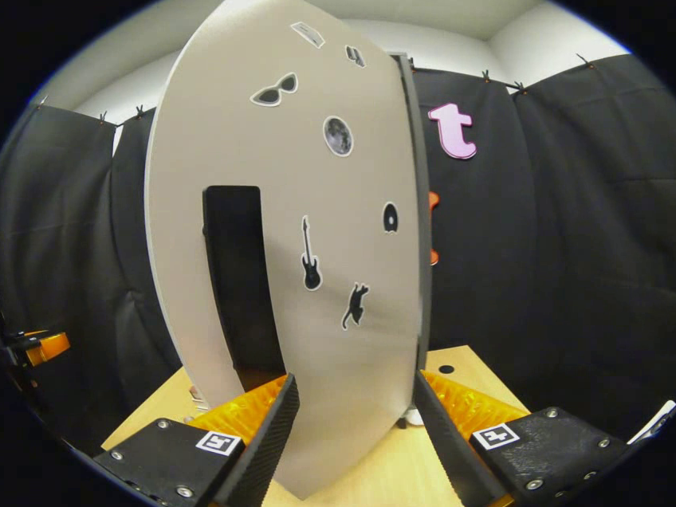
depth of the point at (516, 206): 72.2 cm
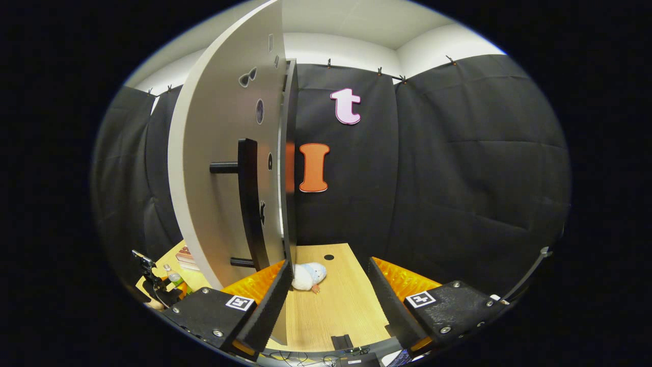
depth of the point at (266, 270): 11.1 cm
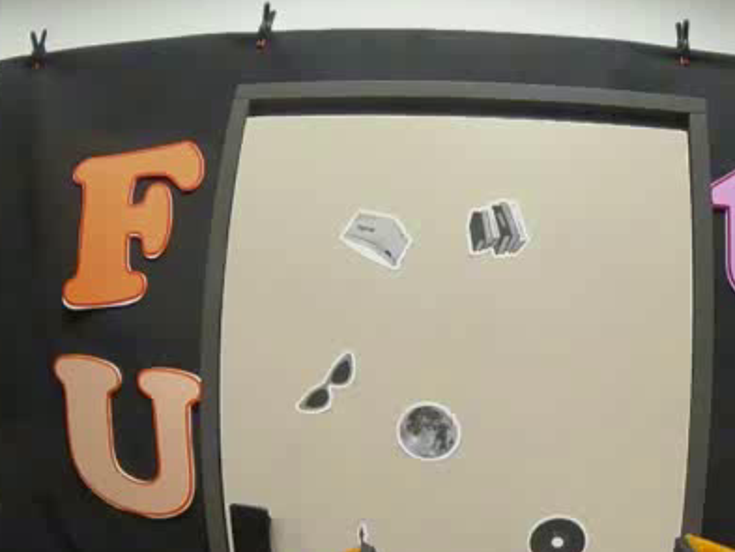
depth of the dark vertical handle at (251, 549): 42.8 cm
